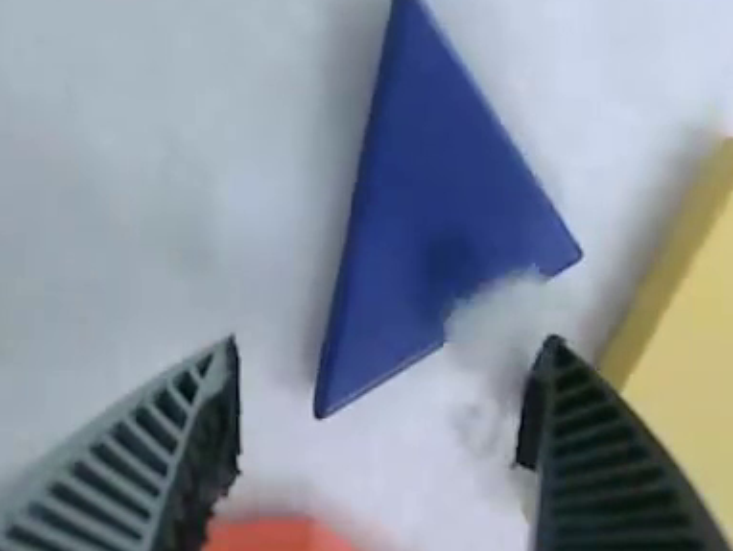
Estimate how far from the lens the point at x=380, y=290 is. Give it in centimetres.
around 13.4 cm
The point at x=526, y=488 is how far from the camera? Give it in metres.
around 0.152 m
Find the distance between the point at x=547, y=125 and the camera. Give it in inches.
around 5.3 in
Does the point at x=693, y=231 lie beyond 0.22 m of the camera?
nope
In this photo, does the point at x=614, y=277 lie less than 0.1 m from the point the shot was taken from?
nope
